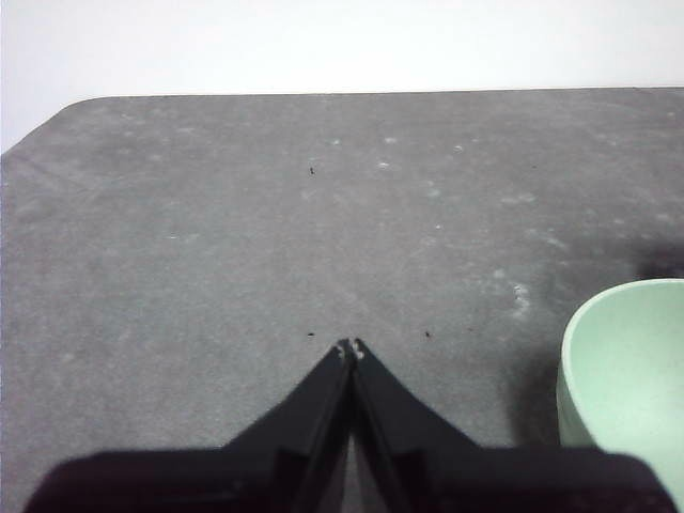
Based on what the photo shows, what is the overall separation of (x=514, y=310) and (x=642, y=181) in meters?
0.269

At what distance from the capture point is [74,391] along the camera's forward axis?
26.9 centimetres

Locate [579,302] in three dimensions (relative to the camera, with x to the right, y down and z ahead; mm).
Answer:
(156, 31, 332)

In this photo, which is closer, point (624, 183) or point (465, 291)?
point (465, 291)

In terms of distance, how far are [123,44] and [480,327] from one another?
2.147 feet

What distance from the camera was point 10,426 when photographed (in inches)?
9.84

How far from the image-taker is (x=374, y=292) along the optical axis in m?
0.340

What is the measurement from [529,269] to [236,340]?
0.217m

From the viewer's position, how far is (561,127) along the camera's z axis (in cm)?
61.1

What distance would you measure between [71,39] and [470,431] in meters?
0.741

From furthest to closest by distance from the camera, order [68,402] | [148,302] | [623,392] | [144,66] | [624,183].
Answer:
[144,66], [624,183], [148,302], [68,402], [623,392]

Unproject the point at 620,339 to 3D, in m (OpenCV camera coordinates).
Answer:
(0.128, 0.039, 0.231)

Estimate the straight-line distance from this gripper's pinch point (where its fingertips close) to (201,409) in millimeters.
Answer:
158

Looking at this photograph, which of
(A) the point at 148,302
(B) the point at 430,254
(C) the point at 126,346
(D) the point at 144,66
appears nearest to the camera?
(C) the point at 126,346

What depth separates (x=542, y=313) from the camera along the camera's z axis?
0.322 meters

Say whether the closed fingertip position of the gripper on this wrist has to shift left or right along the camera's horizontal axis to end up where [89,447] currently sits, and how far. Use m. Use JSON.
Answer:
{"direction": "left", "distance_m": 0.128}

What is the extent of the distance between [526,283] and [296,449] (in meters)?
0.304

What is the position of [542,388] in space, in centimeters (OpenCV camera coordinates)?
(10.6, 7.3, 27.0)

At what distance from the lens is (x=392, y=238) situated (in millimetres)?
398

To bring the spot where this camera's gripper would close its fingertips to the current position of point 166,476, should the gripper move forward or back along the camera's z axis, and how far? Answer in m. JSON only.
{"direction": "back", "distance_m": 0.079}

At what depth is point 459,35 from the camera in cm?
71.1

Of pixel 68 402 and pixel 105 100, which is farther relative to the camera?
pixel 105 100

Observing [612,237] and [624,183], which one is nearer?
[612,237]

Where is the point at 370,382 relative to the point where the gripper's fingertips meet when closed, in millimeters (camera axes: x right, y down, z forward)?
(4, 0, -30)

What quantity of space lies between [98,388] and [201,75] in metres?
0.571

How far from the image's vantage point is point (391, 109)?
676 mm

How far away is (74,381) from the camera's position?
276 mm
